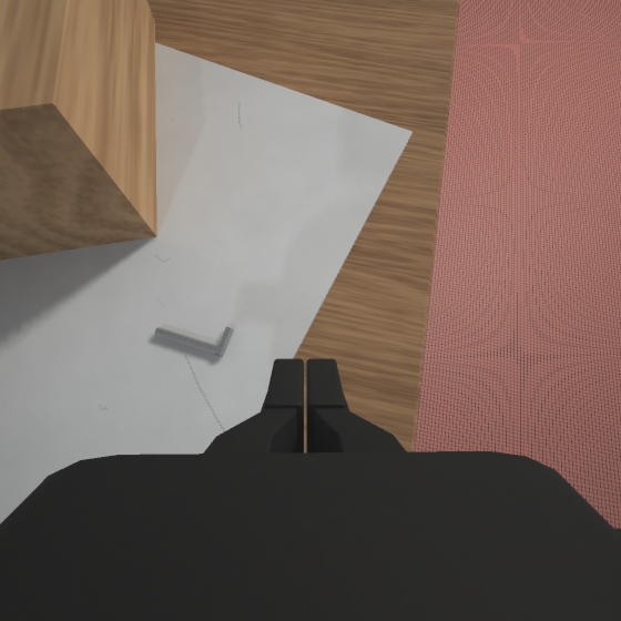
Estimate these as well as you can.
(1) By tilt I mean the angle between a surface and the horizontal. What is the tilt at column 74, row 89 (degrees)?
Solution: 90
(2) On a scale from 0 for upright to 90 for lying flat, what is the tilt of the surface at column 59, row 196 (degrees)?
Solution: 0
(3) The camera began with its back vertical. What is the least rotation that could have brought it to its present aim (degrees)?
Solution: 69
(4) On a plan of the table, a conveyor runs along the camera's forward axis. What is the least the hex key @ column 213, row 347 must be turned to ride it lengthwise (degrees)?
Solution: 71
